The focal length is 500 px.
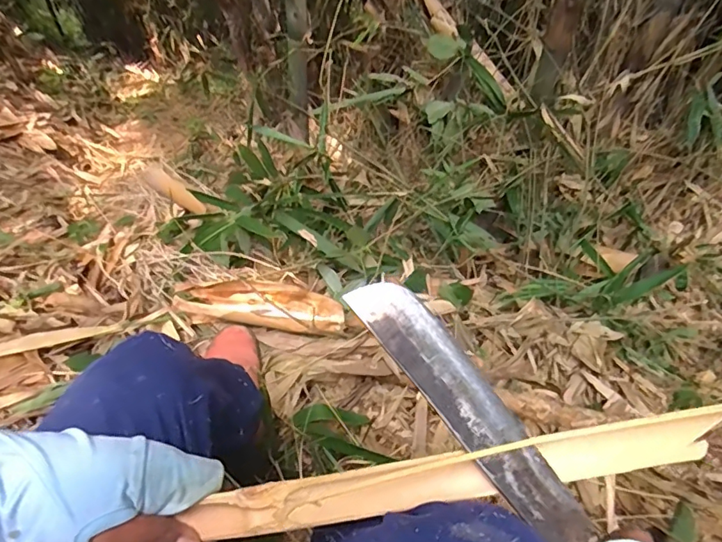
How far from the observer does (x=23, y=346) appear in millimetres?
989

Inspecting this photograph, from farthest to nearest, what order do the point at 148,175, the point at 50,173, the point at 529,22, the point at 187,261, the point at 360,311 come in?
the point at 50,173, the point at 529,22, the point at 148,175, the point at 187,261, the point at 360,311

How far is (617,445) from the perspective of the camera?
1.051 feet

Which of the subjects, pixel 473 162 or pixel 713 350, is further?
pixel 713 350

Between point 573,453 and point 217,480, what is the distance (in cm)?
23.3

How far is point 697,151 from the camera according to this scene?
1.660 meters

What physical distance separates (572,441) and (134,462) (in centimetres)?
28.0

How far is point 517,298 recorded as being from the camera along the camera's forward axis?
146.8 centimetres

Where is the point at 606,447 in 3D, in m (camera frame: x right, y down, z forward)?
(0.156, 0.112, 0.321)

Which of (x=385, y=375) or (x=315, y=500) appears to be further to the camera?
(x=385, y=375)

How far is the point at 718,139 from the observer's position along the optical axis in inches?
63.03

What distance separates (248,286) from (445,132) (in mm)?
978

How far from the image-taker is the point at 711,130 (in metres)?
1.603

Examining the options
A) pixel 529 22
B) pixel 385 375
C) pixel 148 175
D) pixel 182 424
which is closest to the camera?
pixel 182 424

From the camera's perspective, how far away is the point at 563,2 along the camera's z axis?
4.907 feet

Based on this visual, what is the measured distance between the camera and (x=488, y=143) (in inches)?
71.22

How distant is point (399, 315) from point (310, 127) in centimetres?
159.8

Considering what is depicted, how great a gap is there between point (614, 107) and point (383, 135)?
0.834 m

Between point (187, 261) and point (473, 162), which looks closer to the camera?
point (187, 261)

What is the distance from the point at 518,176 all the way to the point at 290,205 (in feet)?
2.245

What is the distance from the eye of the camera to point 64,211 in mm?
2262

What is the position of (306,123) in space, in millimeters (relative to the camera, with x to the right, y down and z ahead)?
(-194, -528, 1810)

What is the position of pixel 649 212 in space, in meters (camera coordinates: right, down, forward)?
(1.062, -0.216, 1.856)
